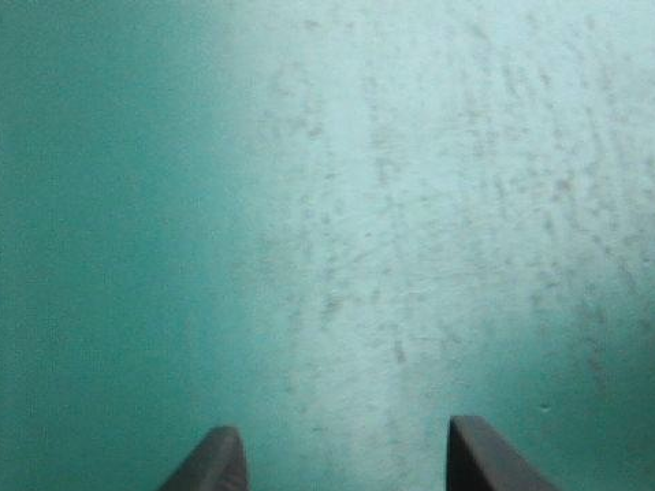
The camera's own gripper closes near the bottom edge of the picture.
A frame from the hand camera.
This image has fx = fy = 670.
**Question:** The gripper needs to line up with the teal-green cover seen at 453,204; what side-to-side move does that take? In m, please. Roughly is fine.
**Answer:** Approximately 0.05 meters right.

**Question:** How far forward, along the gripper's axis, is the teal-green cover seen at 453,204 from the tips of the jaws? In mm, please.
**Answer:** About 180 millimeters.

